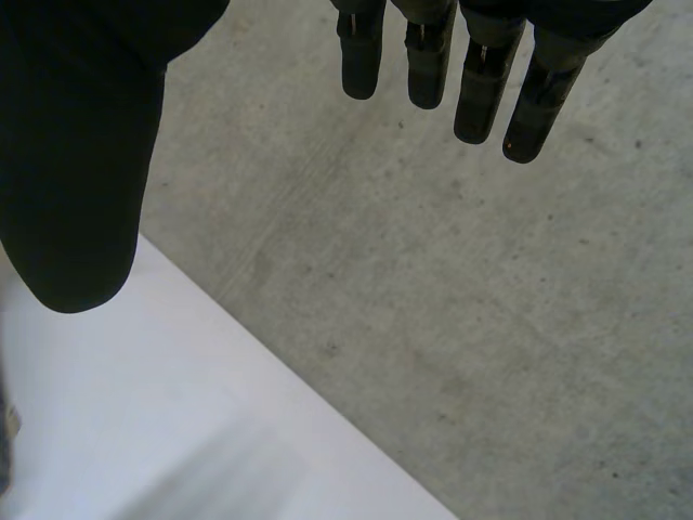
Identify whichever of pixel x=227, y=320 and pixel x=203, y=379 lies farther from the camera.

Pixel x=227, y=320 lies farther out.

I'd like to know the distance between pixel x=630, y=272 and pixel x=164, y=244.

I'd say 75.7 centimetres.

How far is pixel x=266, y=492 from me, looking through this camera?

44.2 centimetres or so.

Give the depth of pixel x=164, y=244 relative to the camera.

About 77.5 centimetres from the camera.

